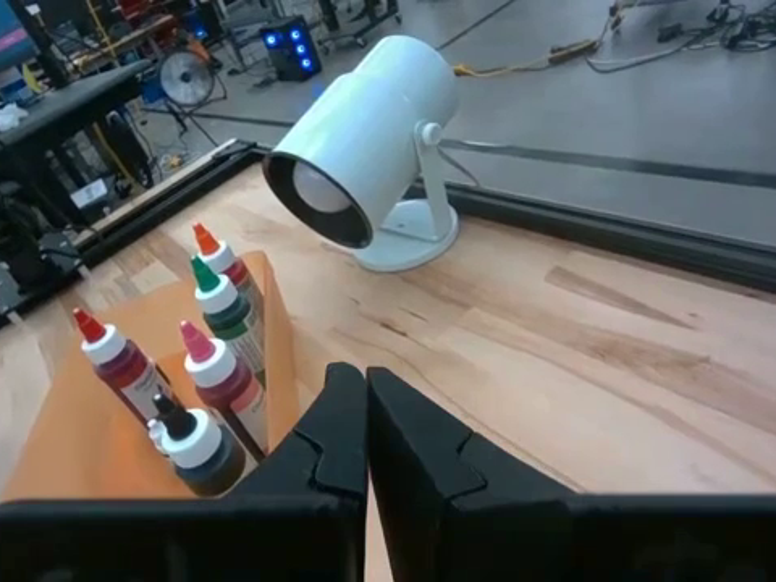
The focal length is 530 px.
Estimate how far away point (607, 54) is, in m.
2.83
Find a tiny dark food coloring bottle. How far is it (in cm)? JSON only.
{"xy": [202, 450], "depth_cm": 25.2}
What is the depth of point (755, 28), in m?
2.41
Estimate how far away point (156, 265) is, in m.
0.68
